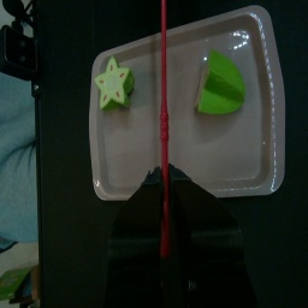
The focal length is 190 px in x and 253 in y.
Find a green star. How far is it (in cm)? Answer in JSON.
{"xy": [111, 82], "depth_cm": 22.8}
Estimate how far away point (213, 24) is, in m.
0.211
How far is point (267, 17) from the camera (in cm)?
19.7
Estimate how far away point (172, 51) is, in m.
0.233
